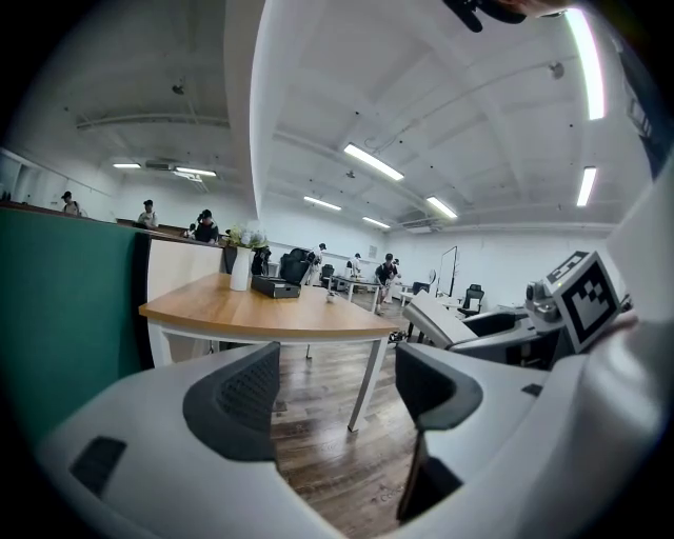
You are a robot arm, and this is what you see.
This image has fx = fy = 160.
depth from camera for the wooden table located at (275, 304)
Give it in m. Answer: 0.71
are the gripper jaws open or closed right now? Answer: The jaws are open, with a clear gap between them.
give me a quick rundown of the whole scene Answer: It's a fisheye view of a large white-walled room with strip lights on the ceiling and a wood-look floor. A light wood-topped table with a vase of flowers and a dark tray-like box stands in front, next to a green partition on the left. Several people wearing caps are further back among other tables and office chairs.
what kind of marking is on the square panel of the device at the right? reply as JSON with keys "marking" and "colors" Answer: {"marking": "blocky square fiducial-style marker", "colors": ["black", "white"]}
